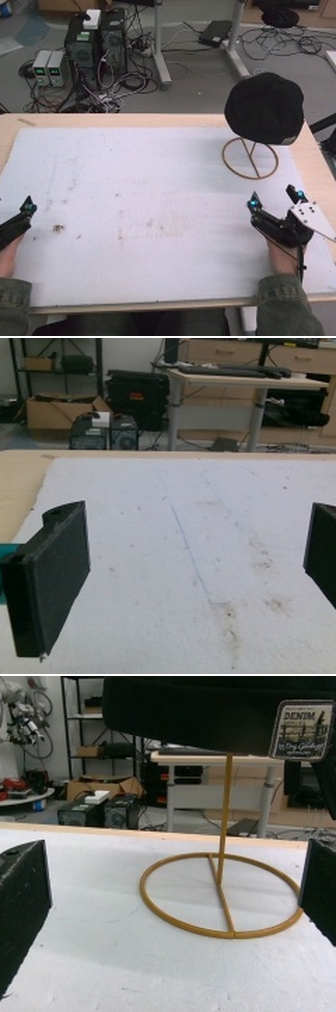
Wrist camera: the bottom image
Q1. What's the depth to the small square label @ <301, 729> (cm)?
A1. 17.0 centimeters.

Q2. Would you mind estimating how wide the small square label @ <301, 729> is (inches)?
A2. 1.2 inches.

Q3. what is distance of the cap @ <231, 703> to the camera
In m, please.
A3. 0.176 meters.

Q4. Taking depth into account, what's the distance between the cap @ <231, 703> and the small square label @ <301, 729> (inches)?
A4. 1.7 inches.

